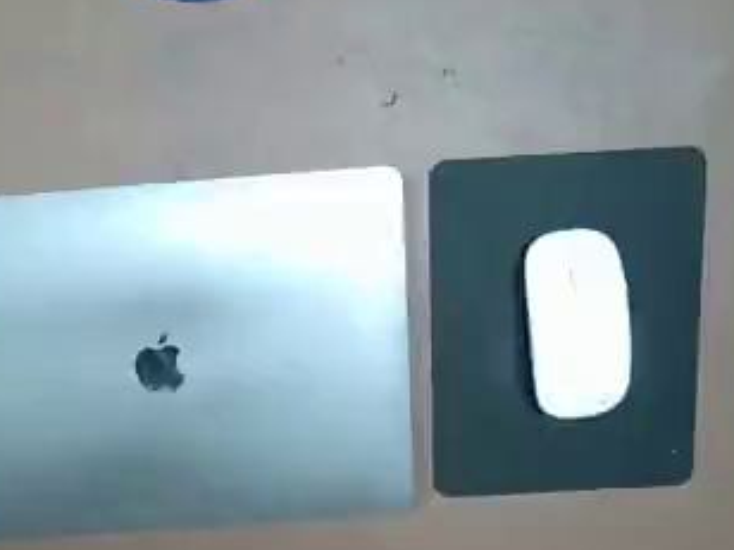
[request] Quick sanity check: the smooth white mouse at (x=577, y=322) more than 450 millimetres out from the camera?
[reply] Yep
[request] Can you measure the laptop at (x=158, y=355) to the smooth white mouse at (x=577, y=322)? Use a full sentence.
[reply] As the crow flies, the laptop at (x=158, y=355) to the smooth white mouse at (x=577, y=322) is 250 millimetres.
[request] How far from the camera would you say the laptop at (x=158, y=355) is? Use a full sentence.
[reply] In camera coordinates, the laptop at (x=158, y=355) has a depth of 552 millimetres.
[request] I want to know how far pixel (x=639, y=315) is from the camera. Use a full sentence.
[reply] From the lens, pixel (x=639, y=315) is about 589 millimetres away.
[request] Find out if pixel (x=91, y=265) is farther than 300 millimetres from the camera
[reply] Yep
